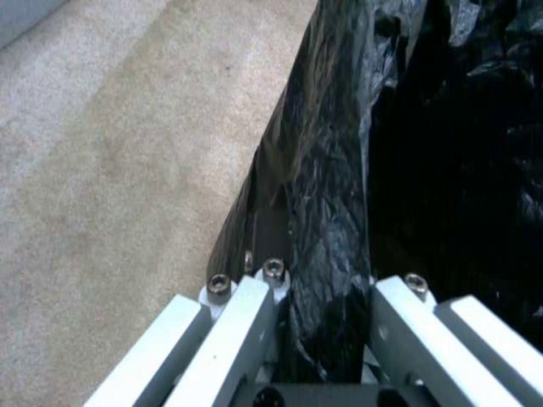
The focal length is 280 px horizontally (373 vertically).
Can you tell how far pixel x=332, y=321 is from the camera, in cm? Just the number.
8.3
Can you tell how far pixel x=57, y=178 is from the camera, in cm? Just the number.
39.2
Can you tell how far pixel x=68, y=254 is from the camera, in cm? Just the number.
36.3
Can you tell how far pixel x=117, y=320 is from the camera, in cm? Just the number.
35.9
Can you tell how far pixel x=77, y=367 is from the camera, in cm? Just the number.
32.6
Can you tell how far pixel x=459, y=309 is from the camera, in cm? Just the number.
7.5
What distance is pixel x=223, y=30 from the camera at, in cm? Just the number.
67.0
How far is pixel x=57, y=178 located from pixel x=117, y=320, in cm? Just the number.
17.9
